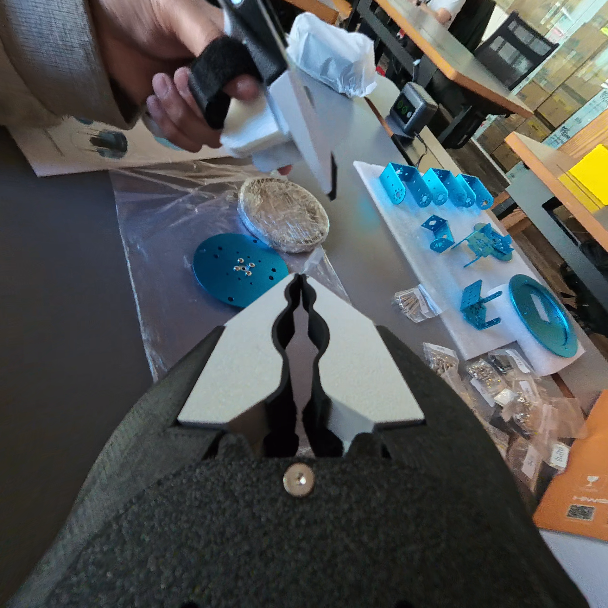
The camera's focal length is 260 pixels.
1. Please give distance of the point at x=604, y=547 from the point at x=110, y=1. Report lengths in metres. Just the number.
0.456
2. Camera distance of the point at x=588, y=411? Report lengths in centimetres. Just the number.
31.9
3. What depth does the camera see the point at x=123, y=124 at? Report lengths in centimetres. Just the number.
20.1
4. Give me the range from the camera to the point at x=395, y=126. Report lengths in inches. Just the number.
20.8
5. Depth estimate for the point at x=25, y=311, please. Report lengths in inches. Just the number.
5.9
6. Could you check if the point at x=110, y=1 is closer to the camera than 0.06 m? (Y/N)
N
